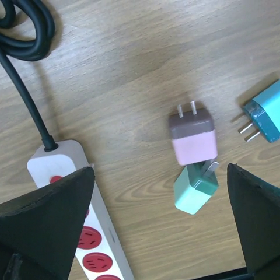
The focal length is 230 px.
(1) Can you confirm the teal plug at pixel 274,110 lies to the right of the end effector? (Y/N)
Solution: Y.
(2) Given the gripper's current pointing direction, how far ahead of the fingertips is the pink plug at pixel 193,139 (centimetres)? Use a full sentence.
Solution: The axial distance from the jaws to the pink plug at pixel 193,139 is 5.7 cm.
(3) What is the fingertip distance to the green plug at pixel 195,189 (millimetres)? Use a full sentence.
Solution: From the fingertips, the distance to the green plug at pixel 195,189 comes to 84 mm.
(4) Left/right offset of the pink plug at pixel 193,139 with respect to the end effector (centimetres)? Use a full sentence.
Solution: To be in line with the pink plug at pixel 193,139, the fingertips should slide 2.9 cm right.
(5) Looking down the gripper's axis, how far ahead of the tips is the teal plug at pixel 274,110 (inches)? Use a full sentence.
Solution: In the pointing direction, the distance still to close between the jaws and the teal plug at pixel 274,110 is 2.8 in.
